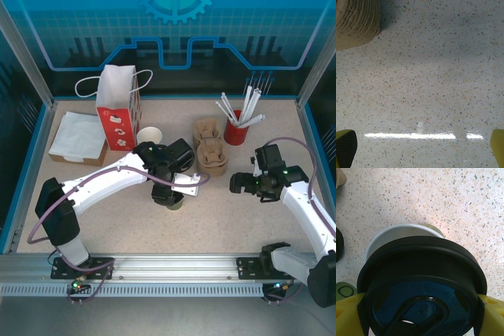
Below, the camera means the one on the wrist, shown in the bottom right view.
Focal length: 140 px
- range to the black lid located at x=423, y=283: 70 mm
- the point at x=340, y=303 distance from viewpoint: 75 mm
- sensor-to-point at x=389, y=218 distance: 222 mm
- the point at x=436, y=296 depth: 76 mm
